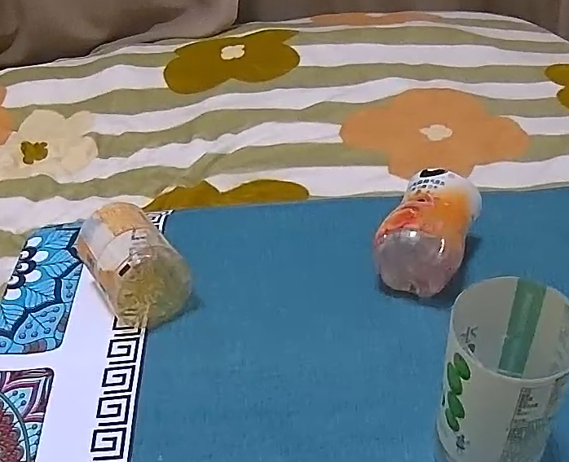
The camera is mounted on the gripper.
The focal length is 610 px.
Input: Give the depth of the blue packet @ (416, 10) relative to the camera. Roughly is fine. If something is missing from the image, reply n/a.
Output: n/a
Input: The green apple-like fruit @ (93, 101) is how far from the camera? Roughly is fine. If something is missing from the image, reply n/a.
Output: n/a
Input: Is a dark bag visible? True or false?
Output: false
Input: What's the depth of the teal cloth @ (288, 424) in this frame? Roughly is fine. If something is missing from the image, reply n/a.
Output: It's about 348 mm away.
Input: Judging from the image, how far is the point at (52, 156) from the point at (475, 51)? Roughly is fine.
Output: Somewhere around 831 mm.
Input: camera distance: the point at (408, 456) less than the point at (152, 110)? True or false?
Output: true
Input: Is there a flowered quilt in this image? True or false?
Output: true
